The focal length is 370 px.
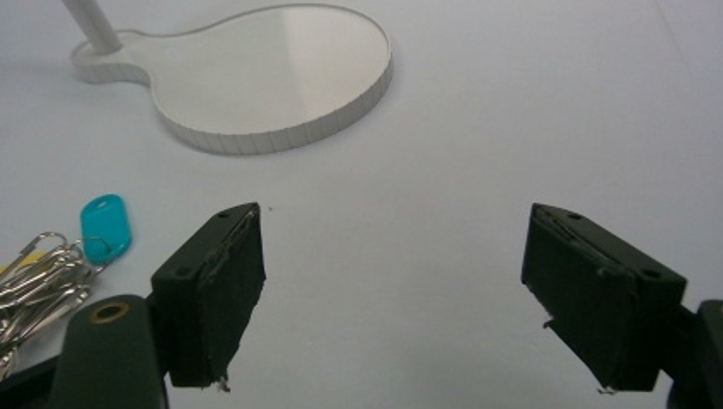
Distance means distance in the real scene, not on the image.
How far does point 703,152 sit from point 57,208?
355 mm

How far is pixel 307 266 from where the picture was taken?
17.2 cm

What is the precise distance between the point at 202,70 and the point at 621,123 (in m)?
0.274

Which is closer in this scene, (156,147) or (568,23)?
(156,147)

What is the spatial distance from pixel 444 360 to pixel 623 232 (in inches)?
4.11

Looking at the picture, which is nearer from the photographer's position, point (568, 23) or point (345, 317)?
point (345, 317)

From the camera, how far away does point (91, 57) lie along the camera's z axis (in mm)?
291

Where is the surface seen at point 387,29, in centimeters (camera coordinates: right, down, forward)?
(2.2, -14.2, 30.1)

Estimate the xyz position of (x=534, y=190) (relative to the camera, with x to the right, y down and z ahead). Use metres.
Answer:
(0.089, -0.007, 0.189)

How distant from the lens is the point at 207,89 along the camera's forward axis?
0.247m

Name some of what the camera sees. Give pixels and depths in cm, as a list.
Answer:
- teal tag [106, 227]: 19.1 cm

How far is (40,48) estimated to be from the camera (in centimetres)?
33.1

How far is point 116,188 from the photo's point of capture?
8.44 inches

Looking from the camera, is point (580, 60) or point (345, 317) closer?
point (345, 317)

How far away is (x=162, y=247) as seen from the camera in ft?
0.607

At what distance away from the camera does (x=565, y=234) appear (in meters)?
0.078

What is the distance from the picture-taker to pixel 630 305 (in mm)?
63

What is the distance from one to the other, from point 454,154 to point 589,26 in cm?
17.6
